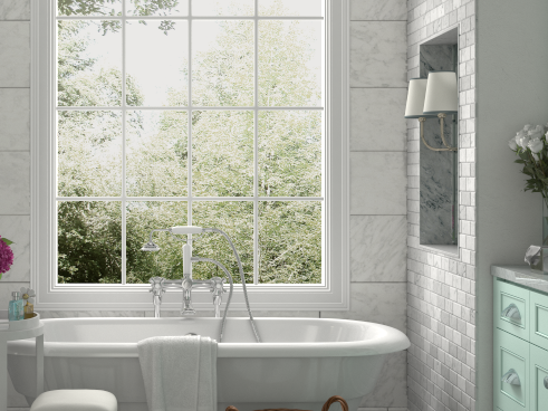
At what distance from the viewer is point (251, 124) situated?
425 inches

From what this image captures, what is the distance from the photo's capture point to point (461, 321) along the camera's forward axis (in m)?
4.81

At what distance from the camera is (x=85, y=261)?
10.6 meters

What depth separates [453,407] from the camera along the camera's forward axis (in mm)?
4946

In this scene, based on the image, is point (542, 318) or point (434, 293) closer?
point (542, 318)

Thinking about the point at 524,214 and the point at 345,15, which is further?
the point at 345,15

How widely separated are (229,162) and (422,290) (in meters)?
5.52

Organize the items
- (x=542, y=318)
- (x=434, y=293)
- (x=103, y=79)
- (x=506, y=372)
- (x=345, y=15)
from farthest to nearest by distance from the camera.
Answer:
(x=103, y=79) → (x=345, y=15) → (x=434, y=293) → (x=506, y=372) → (x=542, y=318)

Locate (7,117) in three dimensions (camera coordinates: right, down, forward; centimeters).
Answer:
(-152, -50, 551)

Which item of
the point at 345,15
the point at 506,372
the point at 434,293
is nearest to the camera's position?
the point at 506,372

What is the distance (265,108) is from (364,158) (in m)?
0.63

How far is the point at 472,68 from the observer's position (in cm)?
461

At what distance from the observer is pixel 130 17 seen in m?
5.60

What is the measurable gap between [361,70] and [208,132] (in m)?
5.14

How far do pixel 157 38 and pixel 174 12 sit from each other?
0.33 m

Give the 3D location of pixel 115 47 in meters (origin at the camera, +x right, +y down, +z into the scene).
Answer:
(-1.72, -1.72, 10.58)

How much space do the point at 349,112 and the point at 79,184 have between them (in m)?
5.49

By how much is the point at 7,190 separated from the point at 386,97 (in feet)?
7.34

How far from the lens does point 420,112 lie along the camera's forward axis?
5.25 m

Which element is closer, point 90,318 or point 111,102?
point 90,318

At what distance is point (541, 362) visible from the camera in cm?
405

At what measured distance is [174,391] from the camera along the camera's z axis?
4.53 meters

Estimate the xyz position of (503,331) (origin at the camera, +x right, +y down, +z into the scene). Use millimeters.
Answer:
(991, 544, 4472)
